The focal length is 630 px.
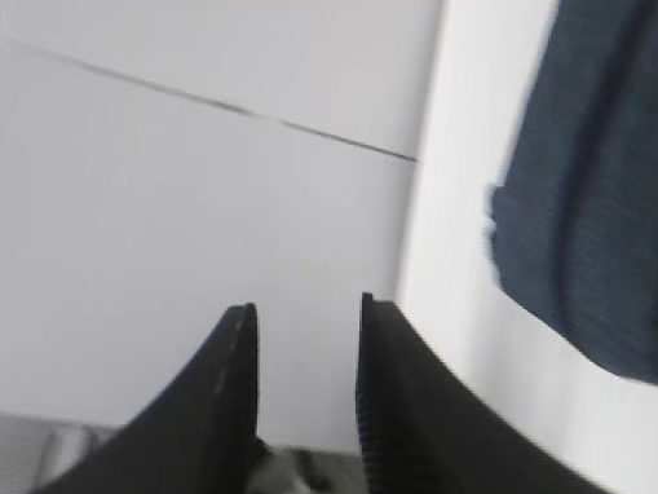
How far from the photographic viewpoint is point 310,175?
87.1cm

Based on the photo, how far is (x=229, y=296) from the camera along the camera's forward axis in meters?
0.827

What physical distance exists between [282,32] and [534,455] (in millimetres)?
836

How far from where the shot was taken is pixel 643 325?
261mm

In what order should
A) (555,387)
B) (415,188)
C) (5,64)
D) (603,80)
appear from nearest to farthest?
(603,80) → (555,387) → (5,64) → (415,188)

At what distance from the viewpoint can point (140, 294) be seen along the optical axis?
0.799 m

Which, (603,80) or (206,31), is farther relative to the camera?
(206,31)

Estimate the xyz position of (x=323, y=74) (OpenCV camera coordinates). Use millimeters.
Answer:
(-7, -240, 870)

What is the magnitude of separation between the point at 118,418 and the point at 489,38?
0.664 meters

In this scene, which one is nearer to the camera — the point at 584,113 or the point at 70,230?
the point at 584,113

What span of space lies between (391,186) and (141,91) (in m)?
0.368

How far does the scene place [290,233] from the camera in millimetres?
859

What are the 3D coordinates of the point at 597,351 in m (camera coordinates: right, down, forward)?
(0.122, 0.047, 0.297)

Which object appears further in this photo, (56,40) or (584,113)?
(56,40)

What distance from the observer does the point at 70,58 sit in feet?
2.536

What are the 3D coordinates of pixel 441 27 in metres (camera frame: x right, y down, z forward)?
(0.163, -0.318, 0.913)

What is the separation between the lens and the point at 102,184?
0.785 metres

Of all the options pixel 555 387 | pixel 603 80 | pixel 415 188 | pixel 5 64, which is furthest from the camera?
pixel 415 188

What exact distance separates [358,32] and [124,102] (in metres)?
0.335

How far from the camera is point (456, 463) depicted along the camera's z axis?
7.1 centimetres

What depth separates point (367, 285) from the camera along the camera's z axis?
2.951ft

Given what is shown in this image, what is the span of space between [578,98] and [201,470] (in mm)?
262

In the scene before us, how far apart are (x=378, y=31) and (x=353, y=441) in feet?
1.860
